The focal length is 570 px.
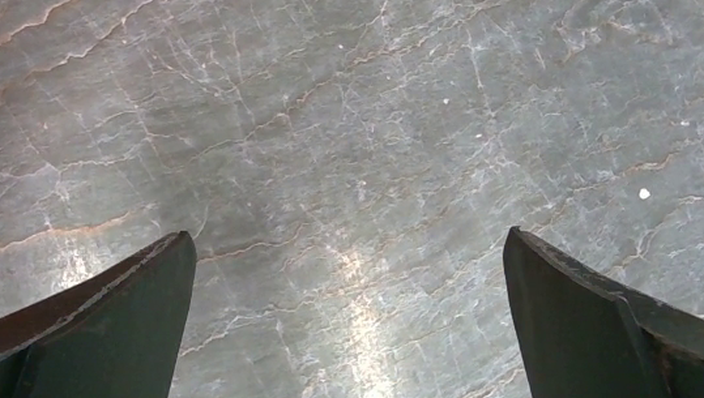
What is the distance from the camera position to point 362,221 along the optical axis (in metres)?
0.284

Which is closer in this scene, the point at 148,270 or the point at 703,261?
the point at 148,270

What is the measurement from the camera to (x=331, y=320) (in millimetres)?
277

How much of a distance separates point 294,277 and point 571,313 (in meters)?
0.183

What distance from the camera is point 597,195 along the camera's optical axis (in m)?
0.323

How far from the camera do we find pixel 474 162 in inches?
11.90

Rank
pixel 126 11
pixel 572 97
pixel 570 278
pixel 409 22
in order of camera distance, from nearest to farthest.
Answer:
pixel 570 278
pixel 126 11
pixel 409 22
pixel 572 97

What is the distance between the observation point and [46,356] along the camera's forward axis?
77mm

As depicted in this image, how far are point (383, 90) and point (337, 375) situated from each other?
144mm

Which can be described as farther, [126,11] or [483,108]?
[483,108]

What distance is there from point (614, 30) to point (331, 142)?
190mm

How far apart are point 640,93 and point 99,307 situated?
0.333 meters

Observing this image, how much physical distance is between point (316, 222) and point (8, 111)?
5.71 inches

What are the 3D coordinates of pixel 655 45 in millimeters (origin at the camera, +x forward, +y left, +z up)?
(340, -186, 95)

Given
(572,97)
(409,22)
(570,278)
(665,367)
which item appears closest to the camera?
(665,367)

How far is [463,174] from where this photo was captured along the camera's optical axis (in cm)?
30.0

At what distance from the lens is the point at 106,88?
10.00 inches

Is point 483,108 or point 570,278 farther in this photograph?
point 483,108

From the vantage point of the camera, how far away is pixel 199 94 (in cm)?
26.5

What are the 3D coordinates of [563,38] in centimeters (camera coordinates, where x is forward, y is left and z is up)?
(32.2, -12.3, 9.3)

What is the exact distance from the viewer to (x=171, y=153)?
26.0 centimetres

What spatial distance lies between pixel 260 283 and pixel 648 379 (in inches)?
8.24

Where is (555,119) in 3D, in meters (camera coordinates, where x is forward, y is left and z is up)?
(0.318, -0.116, 0.045)
